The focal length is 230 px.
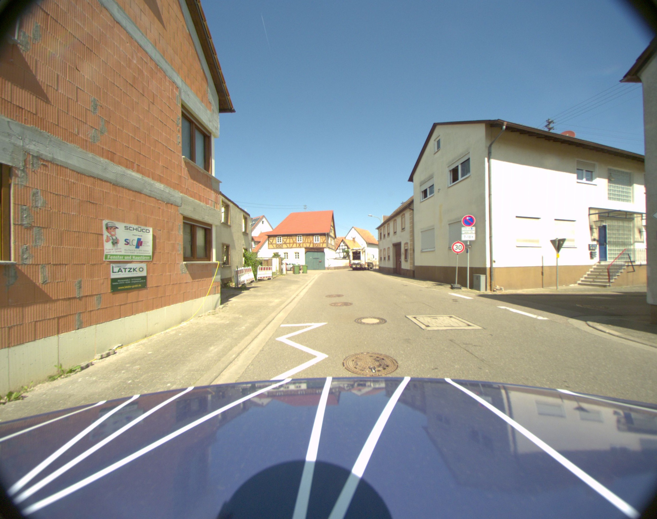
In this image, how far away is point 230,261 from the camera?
14593 mm

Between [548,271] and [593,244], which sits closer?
[548,271]

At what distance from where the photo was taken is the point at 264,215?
54.1 metres

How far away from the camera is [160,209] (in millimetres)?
5250

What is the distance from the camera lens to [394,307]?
785 cm

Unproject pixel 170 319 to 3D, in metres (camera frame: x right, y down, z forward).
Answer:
(-3.80, 1.37, 5.49)

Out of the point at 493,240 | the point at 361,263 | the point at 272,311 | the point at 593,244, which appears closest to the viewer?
the point at 272,311

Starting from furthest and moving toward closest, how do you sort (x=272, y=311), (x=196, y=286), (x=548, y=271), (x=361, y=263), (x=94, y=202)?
(x=361, y=263), (x=548, y=271), (x=272, y=311), (x=196, y=286), (x=94, y=202)

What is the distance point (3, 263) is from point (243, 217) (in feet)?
51.0

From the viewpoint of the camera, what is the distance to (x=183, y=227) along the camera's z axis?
6.17m

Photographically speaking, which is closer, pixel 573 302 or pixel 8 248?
pixel 8 248

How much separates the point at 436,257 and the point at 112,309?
15.6 m

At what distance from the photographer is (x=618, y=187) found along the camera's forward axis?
14728mm

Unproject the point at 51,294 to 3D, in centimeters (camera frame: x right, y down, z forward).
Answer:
(-391, 45, 325)

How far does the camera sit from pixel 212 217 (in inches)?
291

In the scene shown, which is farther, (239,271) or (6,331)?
(239,271)

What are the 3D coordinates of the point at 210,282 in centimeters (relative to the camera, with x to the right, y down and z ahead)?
(-374, 63, 726)

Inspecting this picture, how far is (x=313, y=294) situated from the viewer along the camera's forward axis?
11529 mm

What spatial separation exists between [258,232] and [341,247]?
1983cm

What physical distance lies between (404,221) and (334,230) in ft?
83.8

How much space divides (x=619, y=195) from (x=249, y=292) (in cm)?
2378

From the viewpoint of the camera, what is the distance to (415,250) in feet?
60.4

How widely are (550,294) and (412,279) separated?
335 inches
